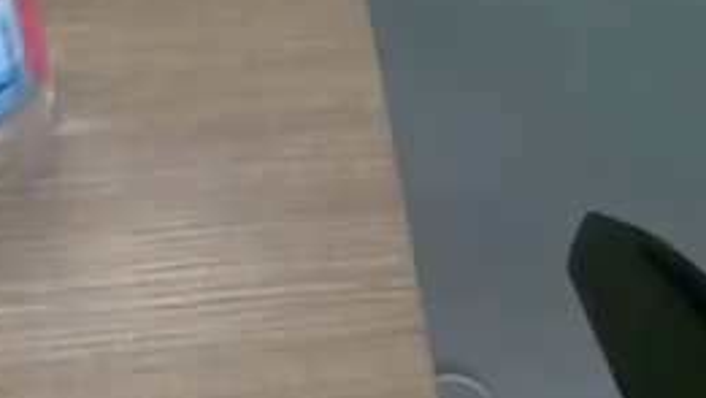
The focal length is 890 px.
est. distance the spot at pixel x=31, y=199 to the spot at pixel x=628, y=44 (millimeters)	1182
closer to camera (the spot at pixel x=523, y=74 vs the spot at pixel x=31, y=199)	spot at pixel x=31, y=199
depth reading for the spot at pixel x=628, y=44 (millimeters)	1377
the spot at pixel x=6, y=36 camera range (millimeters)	249
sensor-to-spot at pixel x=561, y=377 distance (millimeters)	1157
